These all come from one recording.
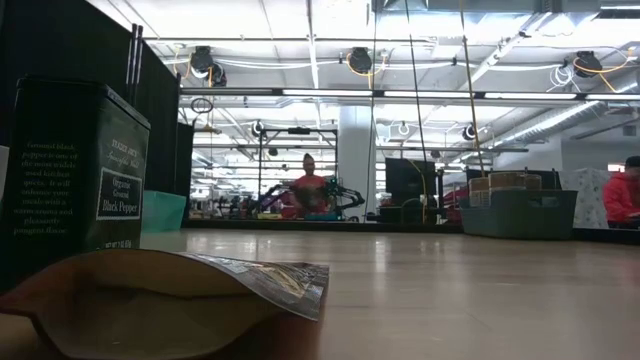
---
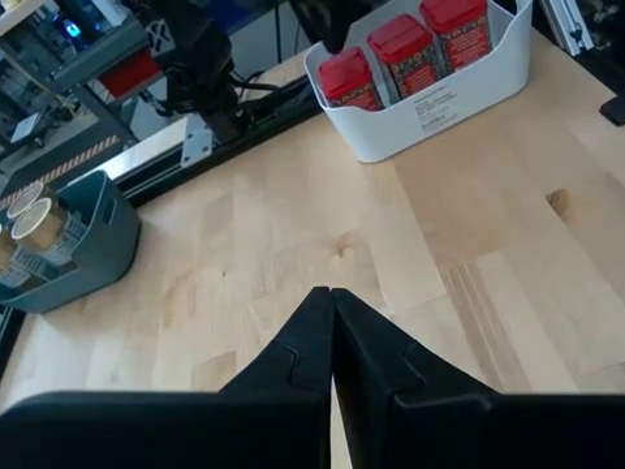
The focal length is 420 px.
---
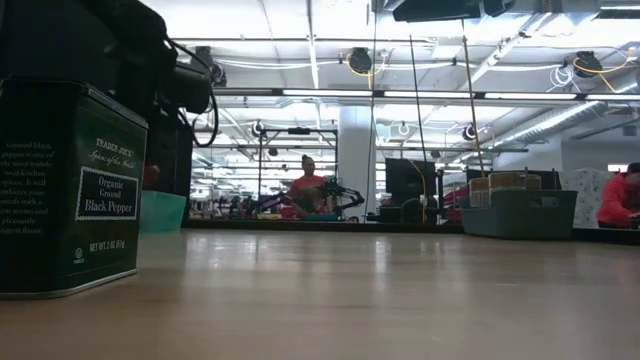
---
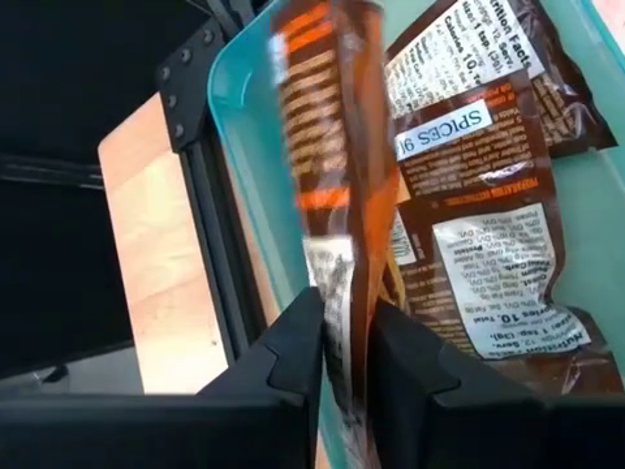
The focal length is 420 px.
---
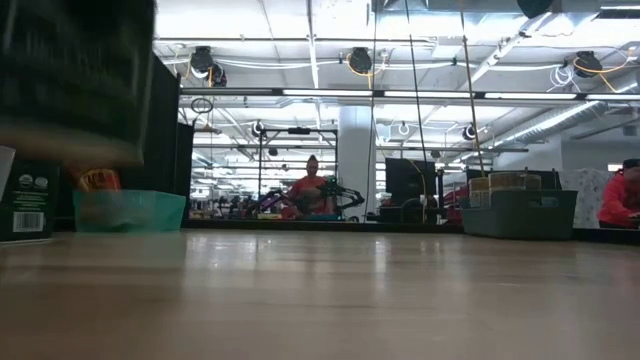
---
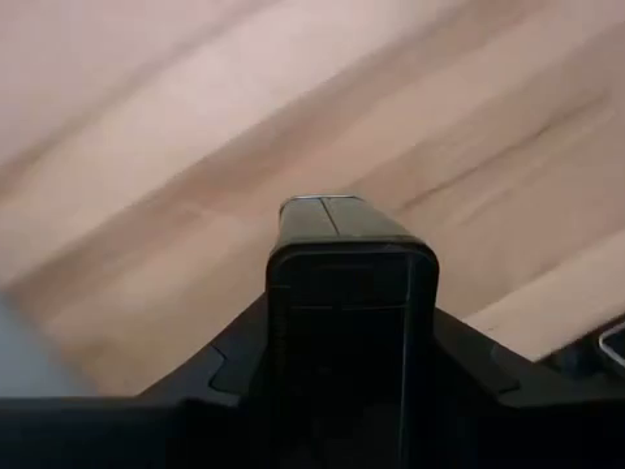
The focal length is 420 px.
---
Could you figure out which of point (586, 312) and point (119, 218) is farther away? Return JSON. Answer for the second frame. {"value": "point (119, 218)"}
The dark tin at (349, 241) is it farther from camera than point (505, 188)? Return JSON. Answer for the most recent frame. {"value": false}
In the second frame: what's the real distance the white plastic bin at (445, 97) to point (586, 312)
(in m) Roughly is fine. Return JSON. {"value_m": 0.22}
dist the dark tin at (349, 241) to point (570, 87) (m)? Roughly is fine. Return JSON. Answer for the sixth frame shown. {"value_m": 0.18}
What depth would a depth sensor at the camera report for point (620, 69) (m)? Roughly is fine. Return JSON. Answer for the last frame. {"value_m": 0.20}
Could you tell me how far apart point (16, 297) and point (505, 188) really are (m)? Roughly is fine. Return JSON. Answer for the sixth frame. {"value_m": 0.25}
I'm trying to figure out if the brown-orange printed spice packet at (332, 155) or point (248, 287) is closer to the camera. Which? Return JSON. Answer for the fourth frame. {"value": "brown-orange printed spice packet at (332, 155)"}
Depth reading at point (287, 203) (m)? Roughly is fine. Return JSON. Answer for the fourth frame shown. {"value_m": 0.19}
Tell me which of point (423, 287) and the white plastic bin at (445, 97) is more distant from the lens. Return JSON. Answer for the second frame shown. {"value": "white plastic bin at (445, 97)"}
